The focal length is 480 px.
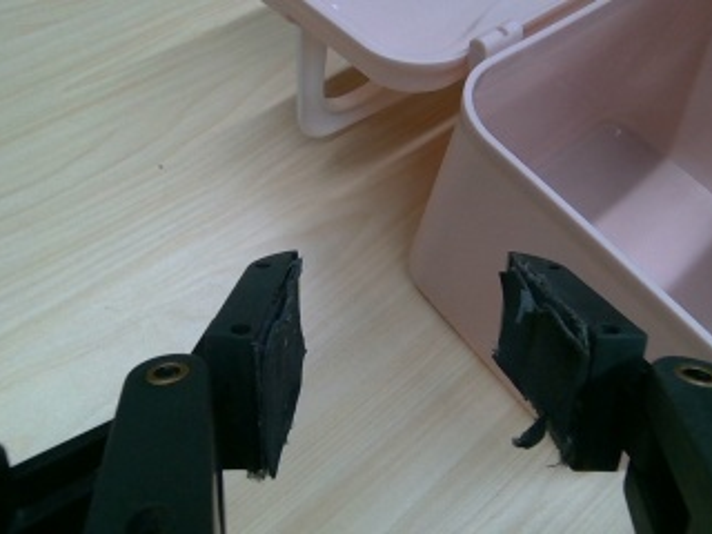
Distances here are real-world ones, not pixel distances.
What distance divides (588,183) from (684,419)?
280mm

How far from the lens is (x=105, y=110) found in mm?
300

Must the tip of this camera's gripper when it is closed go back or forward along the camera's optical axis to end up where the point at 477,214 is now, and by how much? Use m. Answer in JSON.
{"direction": "forward", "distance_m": 0.067}

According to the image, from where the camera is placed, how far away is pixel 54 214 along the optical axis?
26.6 cm

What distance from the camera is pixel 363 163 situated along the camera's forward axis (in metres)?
0.301

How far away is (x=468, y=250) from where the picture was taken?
0.200 meters

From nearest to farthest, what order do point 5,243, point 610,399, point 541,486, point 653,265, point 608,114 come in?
1. point 610,399
2. point 541,486
3. point 5,243
4. point 653,265
5. point 608,114

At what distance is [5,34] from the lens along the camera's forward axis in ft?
1.051

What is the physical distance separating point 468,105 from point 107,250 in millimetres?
203

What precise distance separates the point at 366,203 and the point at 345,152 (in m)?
0.039

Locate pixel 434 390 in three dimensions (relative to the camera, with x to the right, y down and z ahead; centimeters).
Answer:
(4.0, 6.2, 24.3)

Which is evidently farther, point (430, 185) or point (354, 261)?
point (430, 185)

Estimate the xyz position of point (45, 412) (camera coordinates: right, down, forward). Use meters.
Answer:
(-0.142, 0.067, 0.222)

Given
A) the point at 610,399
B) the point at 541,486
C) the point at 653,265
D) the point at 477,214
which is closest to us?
the point at 610,399

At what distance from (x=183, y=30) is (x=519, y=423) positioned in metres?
0.332

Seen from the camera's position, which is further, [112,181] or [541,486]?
[112,181]

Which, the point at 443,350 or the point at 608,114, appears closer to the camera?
the point at 443,350

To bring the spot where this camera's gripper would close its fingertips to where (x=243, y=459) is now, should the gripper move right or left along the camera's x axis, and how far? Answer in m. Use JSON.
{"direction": "left", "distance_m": 0.029}

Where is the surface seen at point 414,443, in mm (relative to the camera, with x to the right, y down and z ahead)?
(28, 85, 231)

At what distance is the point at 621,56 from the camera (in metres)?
0.257

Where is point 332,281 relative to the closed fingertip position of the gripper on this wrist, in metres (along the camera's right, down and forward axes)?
(-0.024, 0.000, 0.150)

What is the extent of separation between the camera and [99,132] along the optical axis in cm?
29.3

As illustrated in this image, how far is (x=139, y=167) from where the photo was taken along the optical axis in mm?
284

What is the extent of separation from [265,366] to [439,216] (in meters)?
0.144

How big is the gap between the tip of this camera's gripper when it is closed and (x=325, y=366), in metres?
0.139

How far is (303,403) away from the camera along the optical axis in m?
0.234

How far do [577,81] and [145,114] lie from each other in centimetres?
25.0
